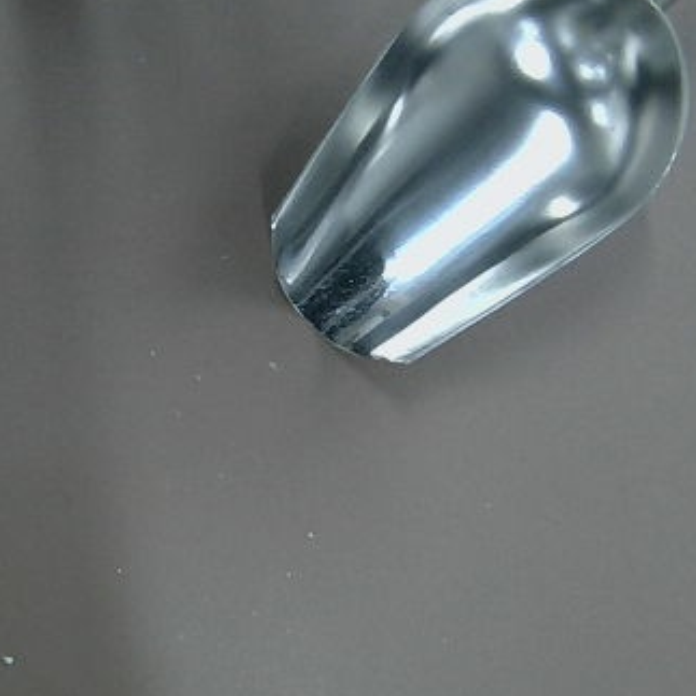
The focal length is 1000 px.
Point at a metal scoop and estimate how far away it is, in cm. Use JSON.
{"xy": [485, 147], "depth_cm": 33.6}
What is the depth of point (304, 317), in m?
0.354
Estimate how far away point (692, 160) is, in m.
0.360
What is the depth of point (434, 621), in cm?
36.0
